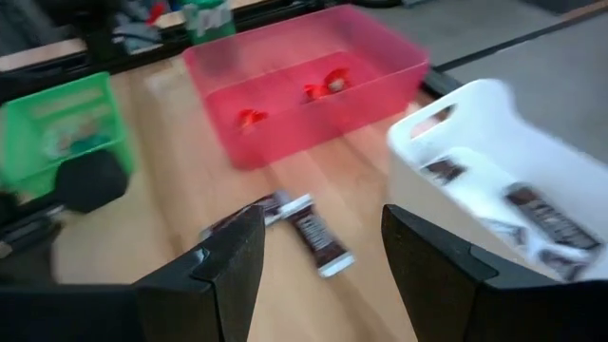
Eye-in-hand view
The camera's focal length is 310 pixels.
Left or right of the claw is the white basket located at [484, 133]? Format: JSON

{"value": "right"}

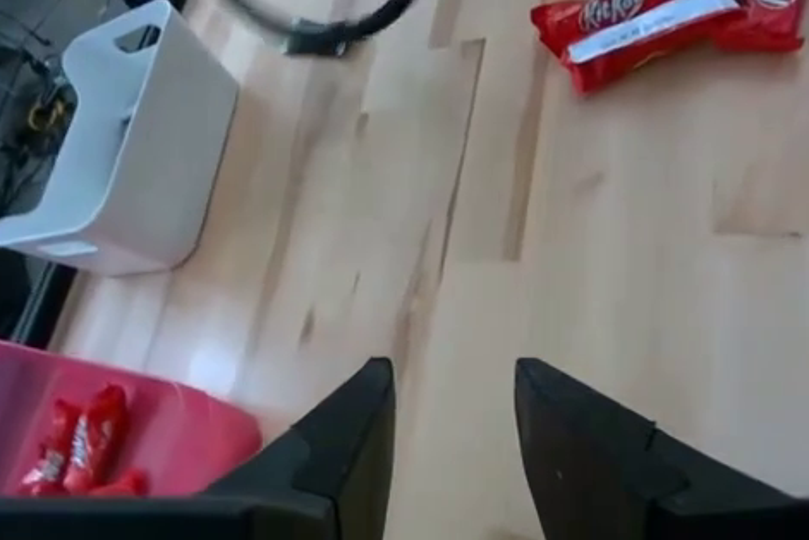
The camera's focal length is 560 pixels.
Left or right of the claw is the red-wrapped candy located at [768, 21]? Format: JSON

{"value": "right"}

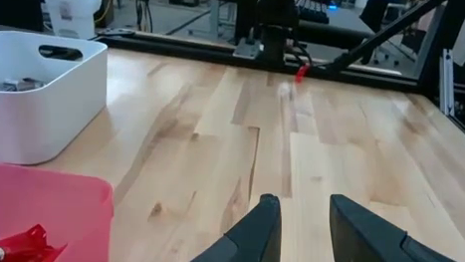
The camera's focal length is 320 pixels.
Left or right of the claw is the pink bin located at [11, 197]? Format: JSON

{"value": "left"}

